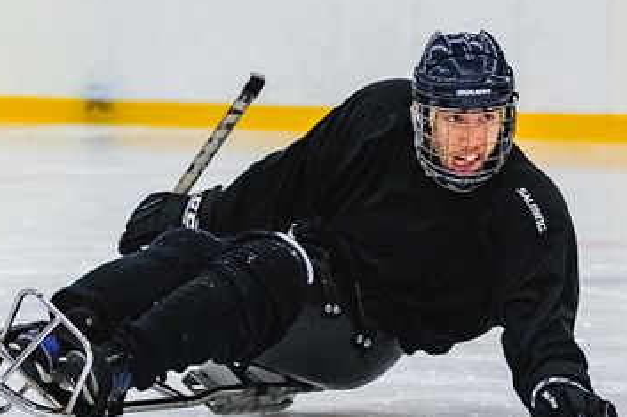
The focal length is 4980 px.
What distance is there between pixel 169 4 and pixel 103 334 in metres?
19.9

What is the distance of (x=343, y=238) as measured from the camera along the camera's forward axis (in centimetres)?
821

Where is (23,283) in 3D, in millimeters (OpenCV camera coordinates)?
(-742, 191, 12762)

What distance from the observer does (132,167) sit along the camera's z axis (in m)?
20.8

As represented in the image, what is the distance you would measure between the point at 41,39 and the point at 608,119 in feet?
17.0

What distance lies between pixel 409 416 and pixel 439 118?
98cm

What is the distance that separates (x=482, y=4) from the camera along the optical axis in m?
25.0

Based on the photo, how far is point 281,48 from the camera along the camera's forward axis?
26485 millimetres

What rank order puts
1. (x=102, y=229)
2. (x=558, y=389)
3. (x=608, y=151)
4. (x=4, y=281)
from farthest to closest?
(x=608, y=151) → (x=102, y=229) → (x=4, y=281) → (x=558, y=389)

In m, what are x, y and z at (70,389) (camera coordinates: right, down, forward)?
(-0.37, 0.27, 7.54)

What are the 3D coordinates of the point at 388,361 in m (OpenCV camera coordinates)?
(0.12, 0.26, 8.35)

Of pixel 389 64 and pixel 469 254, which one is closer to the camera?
pixel 469 254

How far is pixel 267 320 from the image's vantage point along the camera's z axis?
7817mm

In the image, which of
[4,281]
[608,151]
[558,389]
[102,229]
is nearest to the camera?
[558,389]

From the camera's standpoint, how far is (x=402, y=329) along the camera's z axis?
8.25 m

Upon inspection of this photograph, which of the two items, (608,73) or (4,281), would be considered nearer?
(4,281)

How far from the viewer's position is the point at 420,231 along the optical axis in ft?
26.7

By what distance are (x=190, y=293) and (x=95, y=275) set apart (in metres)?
0.24

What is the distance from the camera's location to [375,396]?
918cm

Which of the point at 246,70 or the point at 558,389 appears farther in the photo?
the point at 246,70

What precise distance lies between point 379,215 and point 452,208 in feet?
0.46

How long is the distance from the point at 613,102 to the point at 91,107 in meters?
4.65

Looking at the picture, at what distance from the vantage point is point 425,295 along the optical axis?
8.19 meters
